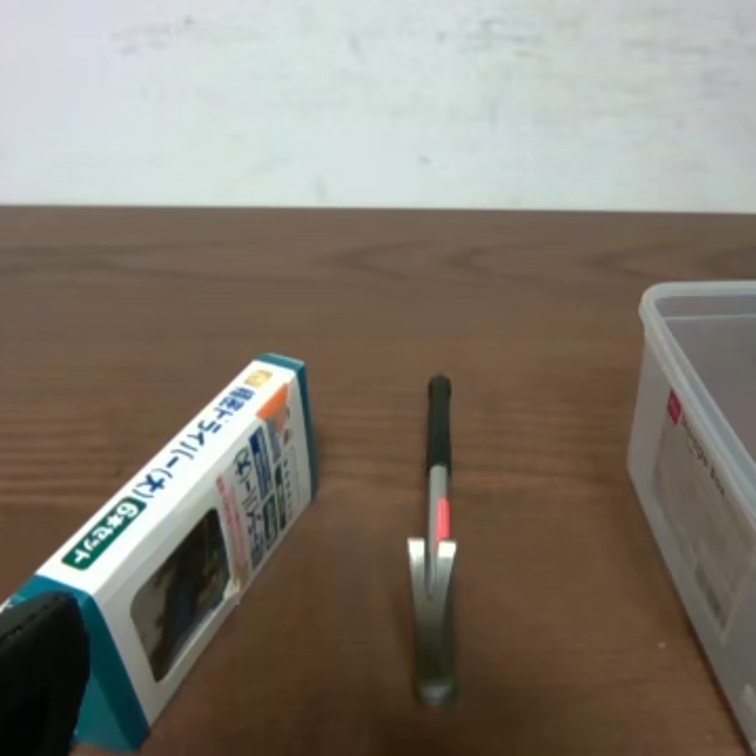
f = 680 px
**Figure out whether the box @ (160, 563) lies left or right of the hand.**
left

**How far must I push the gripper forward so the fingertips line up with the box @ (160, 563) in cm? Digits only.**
9.7

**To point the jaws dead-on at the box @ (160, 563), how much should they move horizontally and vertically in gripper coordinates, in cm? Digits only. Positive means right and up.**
[-10.0, -7.6]

